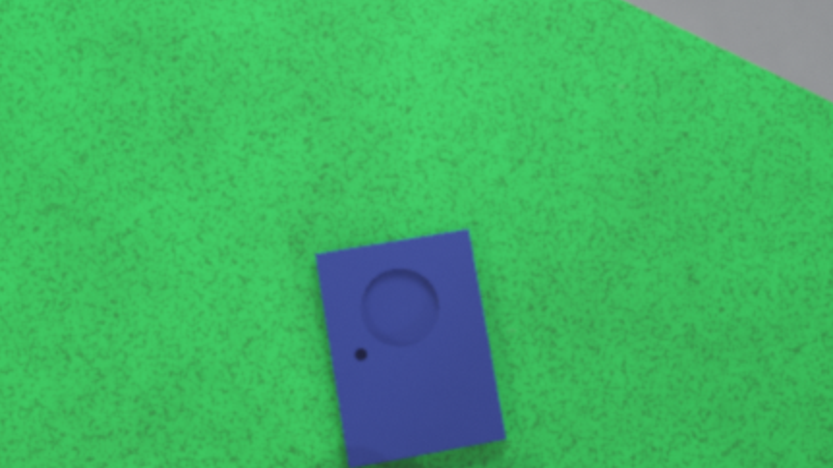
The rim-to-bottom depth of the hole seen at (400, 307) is 0.2 inches.
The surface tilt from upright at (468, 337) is 90 degrees.
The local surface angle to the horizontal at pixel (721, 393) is 0 degrees.
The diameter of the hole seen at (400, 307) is 1.7 inches.
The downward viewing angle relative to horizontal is 80 degrees.
